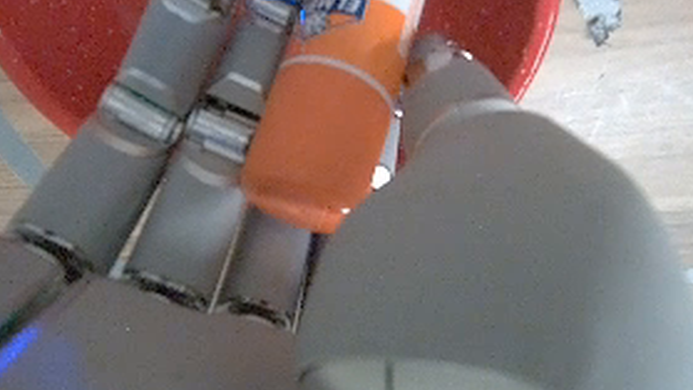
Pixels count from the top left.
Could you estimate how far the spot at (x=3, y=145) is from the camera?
Approx. 270 millimeters.
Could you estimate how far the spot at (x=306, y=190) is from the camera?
Approx. 100 millimeters.
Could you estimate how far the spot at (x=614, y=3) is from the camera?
Approx. 207 millimeters.
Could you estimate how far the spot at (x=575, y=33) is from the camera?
Approx. 218 millimeters.
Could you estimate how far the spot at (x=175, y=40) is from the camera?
Approx. 105 millimeters.
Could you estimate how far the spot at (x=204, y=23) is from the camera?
Approx. 108 millimeters.
